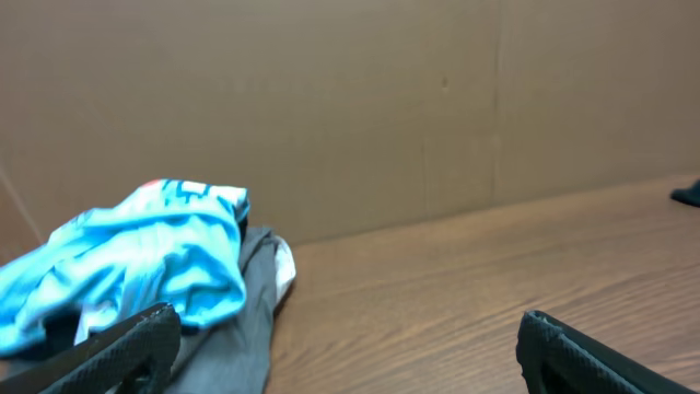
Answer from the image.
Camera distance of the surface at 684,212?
Approximately 597 mm.
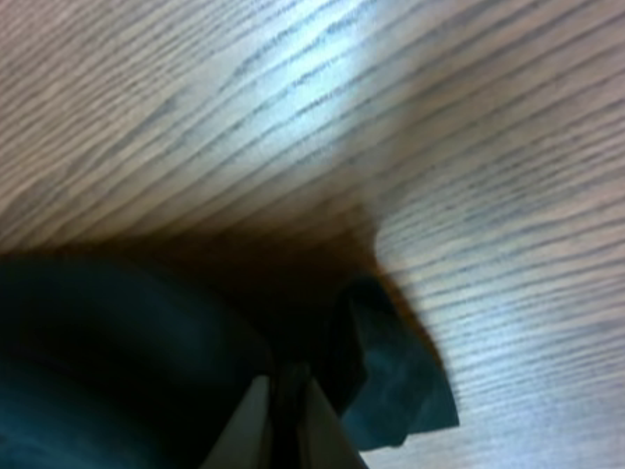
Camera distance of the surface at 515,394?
Approximately 249 mm.
